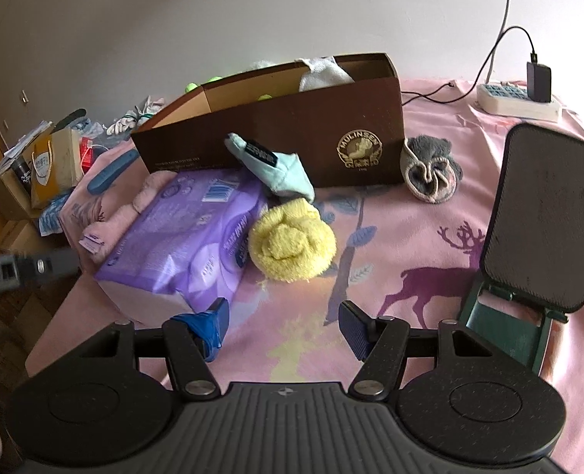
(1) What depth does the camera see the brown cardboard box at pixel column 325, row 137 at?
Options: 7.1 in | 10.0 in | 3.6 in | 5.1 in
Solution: 10.0 in
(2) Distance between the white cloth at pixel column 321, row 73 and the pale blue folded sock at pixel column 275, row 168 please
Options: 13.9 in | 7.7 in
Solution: 7.7 in
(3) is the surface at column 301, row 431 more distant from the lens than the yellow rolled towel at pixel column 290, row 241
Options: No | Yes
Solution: No
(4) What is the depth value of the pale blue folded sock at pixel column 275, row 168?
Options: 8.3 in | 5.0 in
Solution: 8.3 in
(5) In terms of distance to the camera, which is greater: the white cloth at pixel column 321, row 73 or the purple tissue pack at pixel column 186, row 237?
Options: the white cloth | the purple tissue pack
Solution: the white cloth
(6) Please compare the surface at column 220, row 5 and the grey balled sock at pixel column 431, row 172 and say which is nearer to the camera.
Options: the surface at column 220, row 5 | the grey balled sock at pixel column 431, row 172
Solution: the grey balled sock at pixel column 431, row 172
